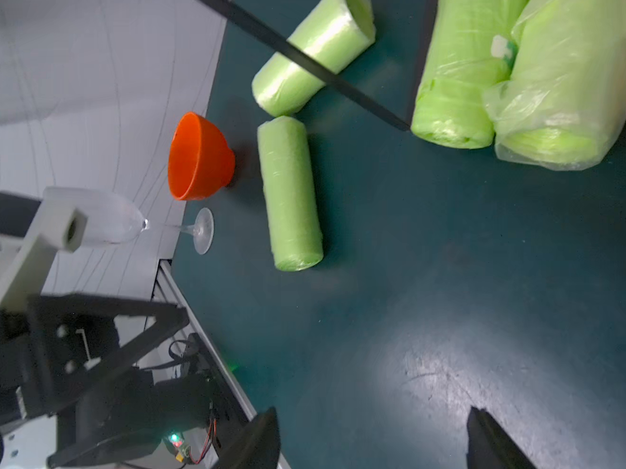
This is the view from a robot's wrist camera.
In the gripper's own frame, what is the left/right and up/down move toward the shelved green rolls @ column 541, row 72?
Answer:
You'd move 74 millimeters to the right and 92 millimeters up.
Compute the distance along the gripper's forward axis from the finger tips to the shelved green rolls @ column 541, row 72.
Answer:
Roughly 99 millimeters ahead of the tips.
